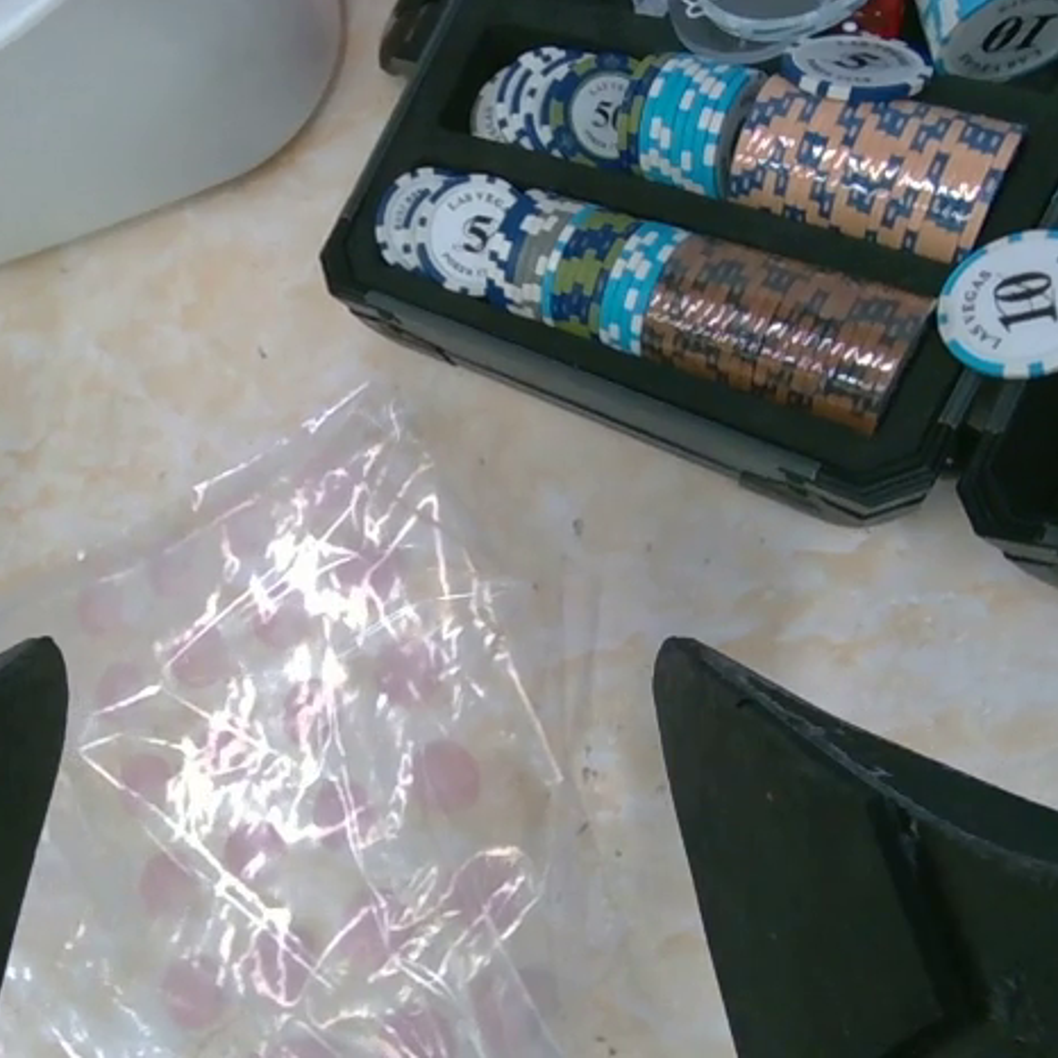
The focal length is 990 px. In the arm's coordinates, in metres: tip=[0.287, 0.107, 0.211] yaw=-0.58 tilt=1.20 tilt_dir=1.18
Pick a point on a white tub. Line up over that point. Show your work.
White tub: at (121, 82)
Where the gripper would land: (624, 738)
Gap right in the image ≈ -0.144 m
Gap up in the image ≈ 0.227 m
Image right, in the arm's axes = (cos(yaw), sin(yaw)) = (cos(-0.58), sin(-0.58)) = (0.836, -0.548)
Image up, in the arm's axes = (-sin(yaw), cos(yaw)) = (0.548, 0.836)
Move = gap right · image right + gap up · image up = -0.144 · (0.836, -0.548) + 0.227 · (0.548, 0.836) = (0.004, 0.269) m
Target = tip + move = (0.287, 0.107) + (0.004, 0.269) = (0.291, 0.376) m
Distance to move = √(0.004² + 0.269²) = 0.269 m
Lined up to begin with (within 0.02 m)? 0.269 ≥ 0.02, so no
